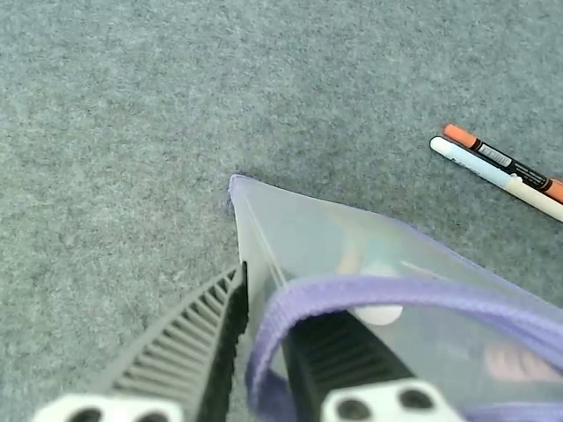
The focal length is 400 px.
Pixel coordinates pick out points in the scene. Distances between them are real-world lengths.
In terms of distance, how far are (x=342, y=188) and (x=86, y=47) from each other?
217mm

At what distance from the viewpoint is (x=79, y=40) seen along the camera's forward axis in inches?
11.55

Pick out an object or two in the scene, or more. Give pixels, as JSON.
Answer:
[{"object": "pouch", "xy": [369, 242]}]

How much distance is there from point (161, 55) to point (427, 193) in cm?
23.4

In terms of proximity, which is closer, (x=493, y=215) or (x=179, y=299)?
(x=179, y=299)

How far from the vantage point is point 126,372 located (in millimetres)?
87

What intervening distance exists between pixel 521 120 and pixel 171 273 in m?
0.320

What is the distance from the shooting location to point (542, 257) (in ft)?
1.079

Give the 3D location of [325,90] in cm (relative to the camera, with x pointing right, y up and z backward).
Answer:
(3.7, 9.8, -32.2)

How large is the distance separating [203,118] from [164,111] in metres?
0.029

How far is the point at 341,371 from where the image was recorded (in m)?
0.089

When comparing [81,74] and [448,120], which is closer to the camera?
[81,74]

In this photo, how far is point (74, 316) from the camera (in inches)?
10.26

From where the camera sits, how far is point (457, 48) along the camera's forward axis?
0.351 metres

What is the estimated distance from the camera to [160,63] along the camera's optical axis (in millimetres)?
301

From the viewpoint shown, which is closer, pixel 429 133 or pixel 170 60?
pixel 170 60

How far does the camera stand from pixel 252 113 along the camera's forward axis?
307mm

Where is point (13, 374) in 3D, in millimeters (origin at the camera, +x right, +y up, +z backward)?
(-167, -102, -249)
